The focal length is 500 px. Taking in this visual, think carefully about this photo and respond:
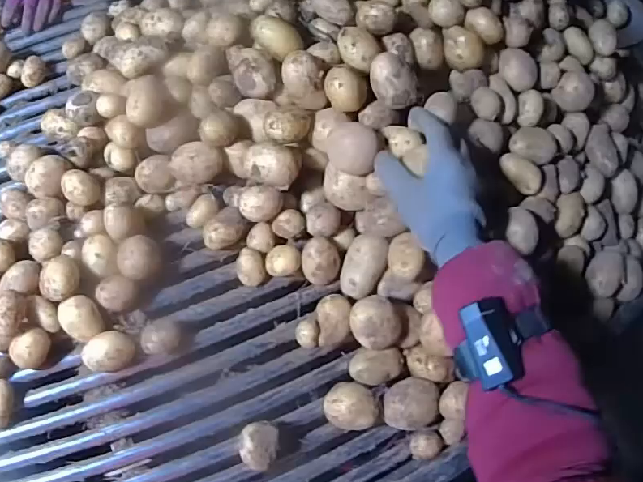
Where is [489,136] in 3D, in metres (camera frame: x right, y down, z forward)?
(0.207, -0.117, 0.568)

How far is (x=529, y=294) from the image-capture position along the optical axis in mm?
398

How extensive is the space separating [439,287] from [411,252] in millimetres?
105

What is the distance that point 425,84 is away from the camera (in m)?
0.567

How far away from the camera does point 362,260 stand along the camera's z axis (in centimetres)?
55.8

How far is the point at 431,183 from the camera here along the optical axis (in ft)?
1.533

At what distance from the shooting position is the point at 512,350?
37.2 cm

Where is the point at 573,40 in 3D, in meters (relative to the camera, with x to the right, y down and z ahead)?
(0.407, -0.283, 0.655)

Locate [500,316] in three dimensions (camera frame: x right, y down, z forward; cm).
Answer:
(14.8, 6.3, 38.8)

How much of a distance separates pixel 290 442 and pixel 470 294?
239mm

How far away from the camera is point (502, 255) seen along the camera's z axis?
0.401 meters

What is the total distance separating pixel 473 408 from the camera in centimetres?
39.1

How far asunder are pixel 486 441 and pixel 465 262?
150 mm

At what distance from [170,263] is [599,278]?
21.01 inches

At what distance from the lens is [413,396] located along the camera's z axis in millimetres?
509

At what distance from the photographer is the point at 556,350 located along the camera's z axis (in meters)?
0.368
